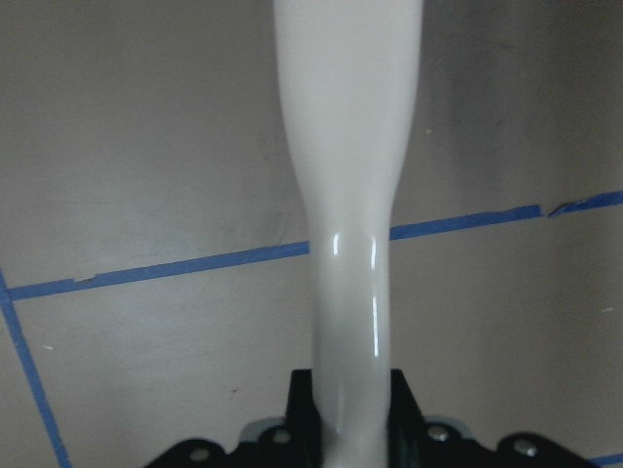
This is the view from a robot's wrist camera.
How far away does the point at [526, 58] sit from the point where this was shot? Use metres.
Its depth is about 0.298 metres.

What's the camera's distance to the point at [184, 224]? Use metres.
Its depth is about 0.321 metres.

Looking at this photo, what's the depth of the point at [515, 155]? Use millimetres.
Its depth is about 316 millimetres.

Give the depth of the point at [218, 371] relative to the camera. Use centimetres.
It's 35.6 centimetres away.

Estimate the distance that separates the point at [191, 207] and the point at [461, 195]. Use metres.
Best guess: 0.193 metres.

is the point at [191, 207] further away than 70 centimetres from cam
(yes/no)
No

